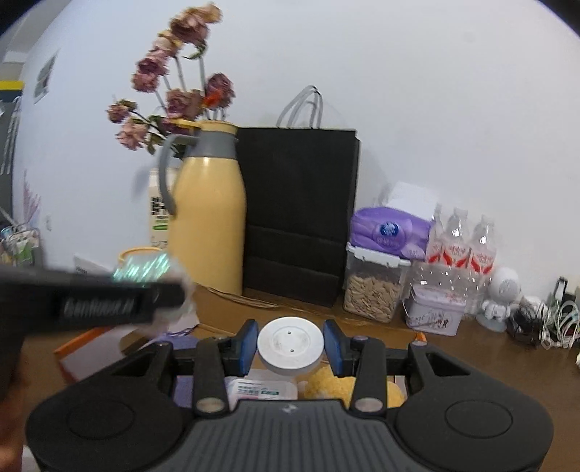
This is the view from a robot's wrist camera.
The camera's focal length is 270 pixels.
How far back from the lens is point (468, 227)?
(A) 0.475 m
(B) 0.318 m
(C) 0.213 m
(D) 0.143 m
(A)
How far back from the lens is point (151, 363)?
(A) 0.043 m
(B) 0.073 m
(B)
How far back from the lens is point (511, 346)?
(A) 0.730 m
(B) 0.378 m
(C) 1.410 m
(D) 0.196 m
(B)
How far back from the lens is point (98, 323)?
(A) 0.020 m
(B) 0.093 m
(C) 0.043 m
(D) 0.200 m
(B)
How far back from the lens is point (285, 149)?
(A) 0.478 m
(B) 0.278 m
(A)
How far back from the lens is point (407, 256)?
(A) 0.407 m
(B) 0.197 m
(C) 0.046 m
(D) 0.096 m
(A)
